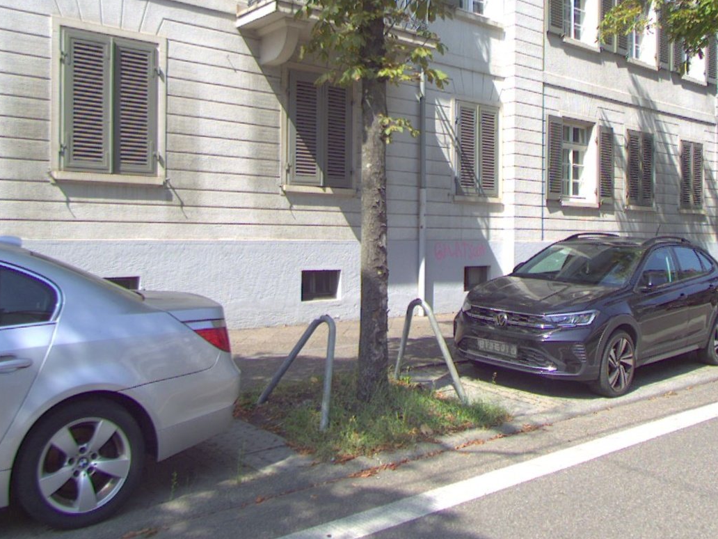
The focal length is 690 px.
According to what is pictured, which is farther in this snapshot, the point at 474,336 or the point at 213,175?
the point at 213,175

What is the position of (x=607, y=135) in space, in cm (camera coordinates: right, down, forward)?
(548, -286, 1519)

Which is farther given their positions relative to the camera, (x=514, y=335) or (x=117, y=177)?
(x=117, y=177)

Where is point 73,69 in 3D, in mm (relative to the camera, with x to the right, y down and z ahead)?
(-3498, -2359, 8331)

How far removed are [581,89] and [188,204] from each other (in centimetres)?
926

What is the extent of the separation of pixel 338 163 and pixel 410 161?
5.21ft

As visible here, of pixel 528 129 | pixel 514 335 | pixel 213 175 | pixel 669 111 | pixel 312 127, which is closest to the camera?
pixel 514 335

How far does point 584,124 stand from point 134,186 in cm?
1023

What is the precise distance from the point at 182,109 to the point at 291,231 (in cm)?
239

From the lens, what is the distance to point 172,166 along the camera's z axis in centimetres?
925

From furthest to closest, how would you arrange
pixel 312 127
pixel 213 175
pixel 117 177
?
pixel 312 127 → pixel 213 175 → pixel 117 177

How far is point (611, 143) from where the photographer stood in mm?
15338

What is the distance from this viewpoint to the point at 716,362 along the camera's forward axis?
840cm

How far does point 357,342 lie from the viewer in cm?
904

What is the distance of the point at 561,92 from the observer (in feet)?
46.6

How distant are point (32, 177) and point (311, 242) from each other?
4.09 m

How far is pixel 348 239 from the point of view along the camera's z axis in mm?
11144

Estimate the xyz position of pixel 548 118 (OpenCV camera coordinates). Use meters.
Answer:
(3.86, -2.96, 13.93)

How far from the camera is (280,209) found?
33.9 feet

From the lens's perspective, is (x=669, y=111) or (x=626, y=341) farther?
(x=669, y=111)

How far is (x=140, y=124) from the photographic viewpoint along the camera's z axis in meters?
8.90

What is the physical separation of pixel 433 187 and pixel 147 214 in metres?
5.29

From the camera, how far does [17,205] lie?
8.08m
